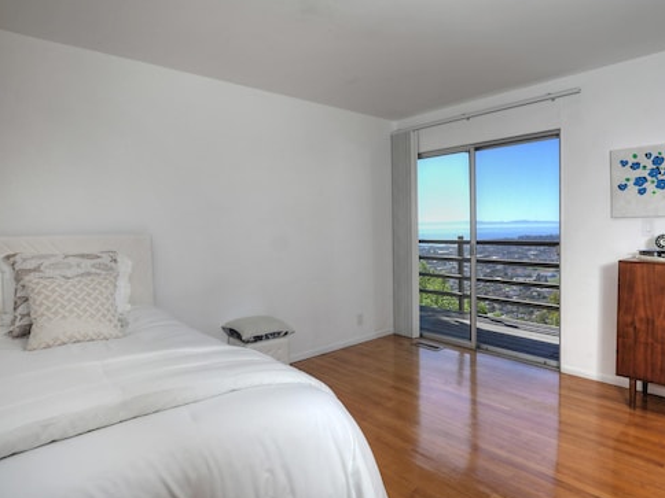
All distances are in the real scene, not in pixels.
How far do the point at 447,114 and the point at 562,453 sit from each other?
324 cm

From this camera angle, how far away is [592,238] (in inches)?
120

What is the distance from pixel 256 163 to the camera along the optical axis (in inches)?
142

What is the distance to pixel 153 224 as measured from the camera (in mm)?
3141

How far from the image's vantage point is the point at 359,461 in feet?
4.56

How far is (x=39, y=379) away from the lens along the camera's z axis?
5.07 feet

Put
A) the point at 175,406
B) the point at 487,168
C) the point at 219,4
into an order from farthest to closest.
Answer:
the point at 487,168, the point at 219,4, the point at 175,406

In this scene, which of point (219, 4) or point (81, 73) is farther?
point (81, 73)

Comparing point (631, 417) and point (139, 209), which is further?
point (139, 209)

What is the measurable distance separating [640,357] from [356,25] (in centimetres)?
288

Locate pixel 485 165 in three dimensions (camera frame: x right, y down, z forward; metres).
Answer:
(1.58, -0.86, 3.90)

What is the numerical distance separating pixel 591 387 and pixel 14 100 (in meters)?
4.46

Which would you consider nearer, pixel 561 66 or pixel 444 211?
pixel 561 66

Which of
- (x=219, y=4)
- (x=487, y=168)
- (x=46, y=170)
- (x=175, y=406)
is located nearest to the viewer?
(x=175, y=406)

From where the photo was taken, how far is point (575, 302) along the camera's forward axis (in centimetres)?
319

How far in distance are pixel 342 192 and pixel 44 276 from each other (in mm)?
2635

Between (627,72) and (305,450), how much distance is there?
11.2ft

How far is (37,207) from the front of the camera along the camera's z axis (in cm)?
273

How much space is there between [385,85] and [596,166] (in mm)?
1884

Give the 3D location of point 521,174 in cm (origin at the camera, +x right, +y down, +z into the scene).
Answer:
(191, -75, 380)

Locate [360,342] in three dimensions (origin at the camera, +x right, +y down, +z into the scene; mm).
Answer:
(330, 1019, 4388)

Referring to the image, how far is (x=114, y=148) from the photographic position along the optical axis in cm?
295

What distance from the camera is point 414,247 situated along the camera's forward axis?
14.7 feet
